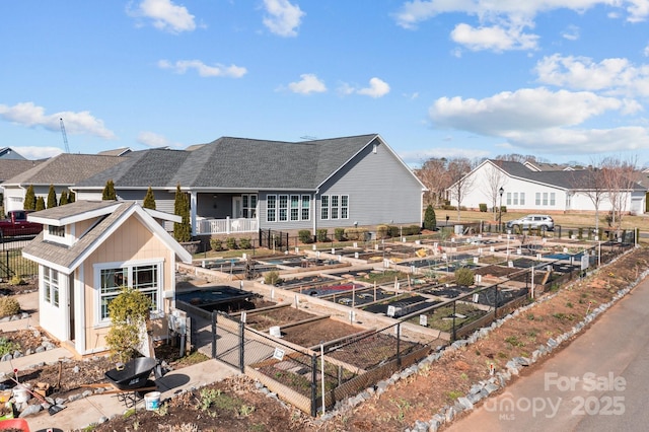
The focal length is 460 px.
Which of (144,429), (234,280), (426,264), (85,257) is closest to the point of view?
(144,429)

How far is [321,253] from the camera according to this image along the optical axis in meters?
28.3

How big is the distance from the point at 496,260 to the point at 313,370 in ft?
69.7

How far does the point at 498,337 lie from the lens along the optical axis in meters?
12.8

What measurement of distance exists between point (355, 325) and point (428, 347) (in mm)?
2767

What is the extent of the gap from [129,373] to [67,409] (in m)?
1.18

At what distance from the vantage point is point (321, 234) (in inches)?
1339

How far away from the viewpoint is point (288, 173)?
35.4m

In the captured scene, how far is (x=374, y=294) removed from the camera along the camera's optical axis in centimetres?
1642

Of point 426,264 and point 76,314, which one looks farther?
point 426,264

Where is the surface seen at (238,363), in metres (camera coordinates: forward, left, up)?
(10.55, 1.97, -3.39)

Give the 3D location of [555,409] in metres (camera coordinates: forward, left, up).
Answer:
(9.02, -4.53, -3.79)

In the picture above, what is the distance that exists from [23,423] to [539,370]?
1064cm

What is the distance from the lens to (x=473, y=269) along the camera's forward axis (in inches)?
903

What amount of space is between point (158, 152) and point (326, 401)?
30.0m

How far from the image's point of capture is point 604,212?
194 feet

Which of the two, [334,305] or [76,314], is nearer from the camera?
[76,314]

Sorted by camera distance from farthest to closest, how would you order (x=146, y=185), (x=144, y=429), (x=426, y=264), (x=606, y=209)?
(x=606, y=209) → (x=146, y=185) → (x=426, y=264) → (x=144, y=429)

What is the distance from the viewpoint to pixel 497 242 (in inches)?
1372

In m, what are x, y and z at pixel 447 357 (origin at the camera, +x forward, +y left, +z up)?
(11.21, -3.01, -3.45)

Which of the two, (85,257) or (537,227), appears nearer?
(85,257)

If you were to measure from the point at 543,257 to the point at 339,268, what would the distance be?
44.0 feet

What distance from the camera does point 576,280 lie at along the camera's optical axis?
20625 millimetres
